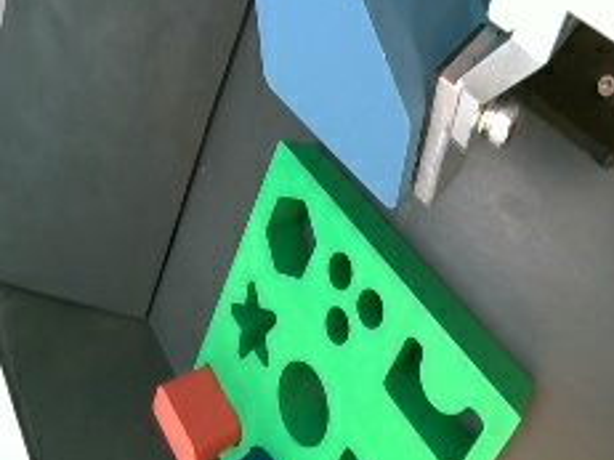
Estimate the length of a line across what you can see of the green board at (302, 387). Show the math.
Actual size ≈ 24.3 cm
Endpoints: (223, 459), (431, 272)
Apparent size = √((431 − 223)² + (459 − 272)²) = 280 px
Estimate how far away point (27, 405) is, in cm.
43.6
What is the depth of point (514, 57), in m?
0.097
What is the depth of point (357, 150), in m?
0.139
